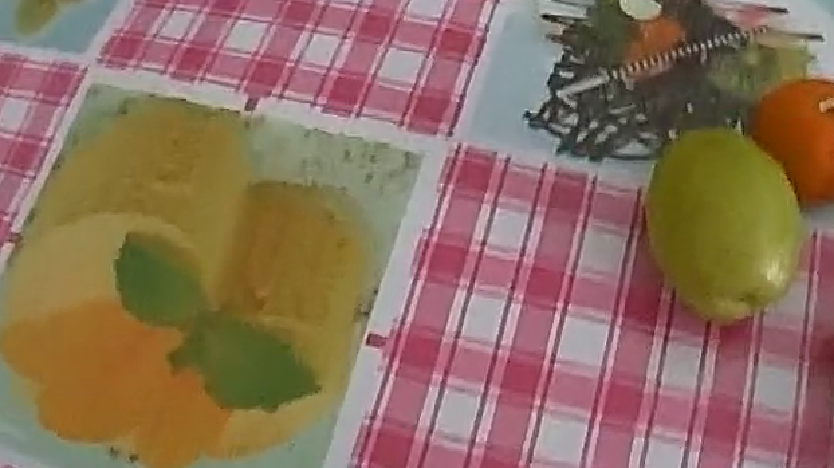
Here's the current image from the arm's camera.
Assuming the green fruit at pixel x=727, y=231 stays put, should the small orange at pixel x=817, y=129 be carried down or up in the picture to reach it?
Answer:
down
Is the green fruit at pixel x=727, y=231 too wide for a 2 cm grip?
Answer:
yes
